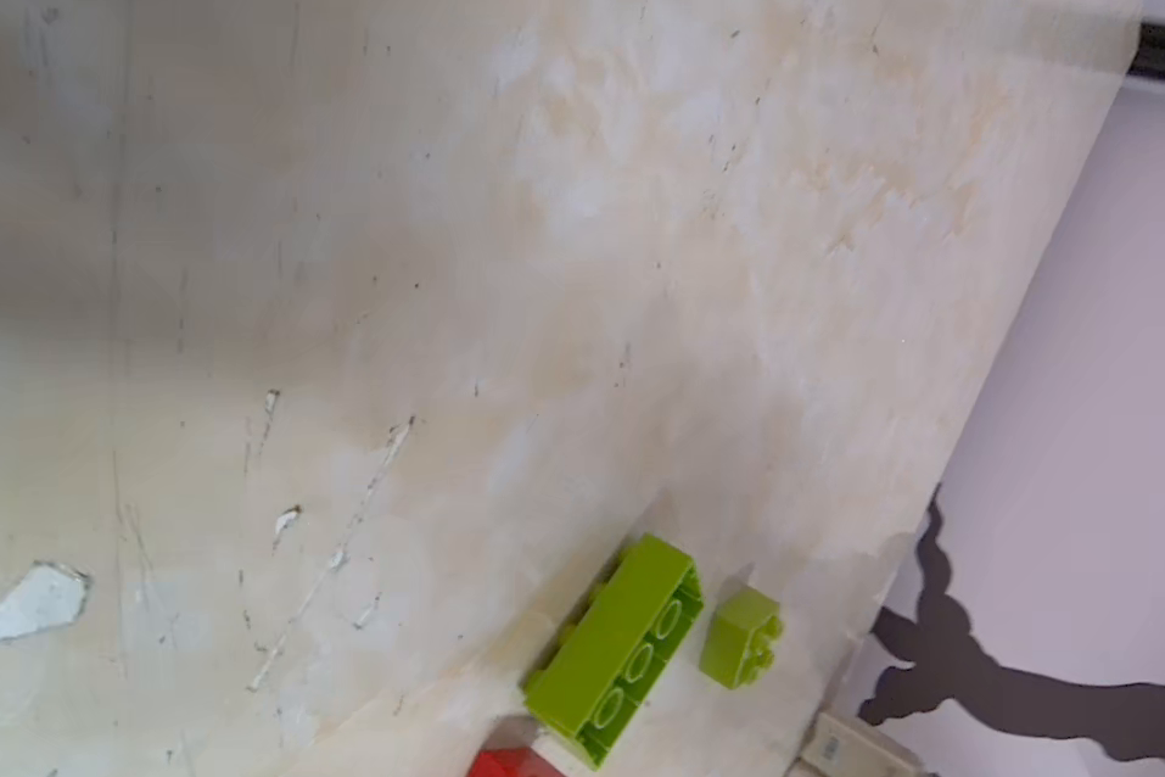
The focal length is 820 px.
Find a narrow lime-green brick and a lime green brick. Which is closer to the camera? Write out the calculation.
Narrow lime-green brick: at (583, 693), depth ~ 23.8 cm
Lime green brick: at (738, 653), depth ~ 35.6 cm
Depths: 23.8 < 35.6
Answer: narrow lime-green brick
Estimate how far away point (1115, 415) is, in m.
0.694
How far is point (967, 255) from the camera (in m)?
0.458
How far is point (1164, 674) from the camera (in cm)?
66.9
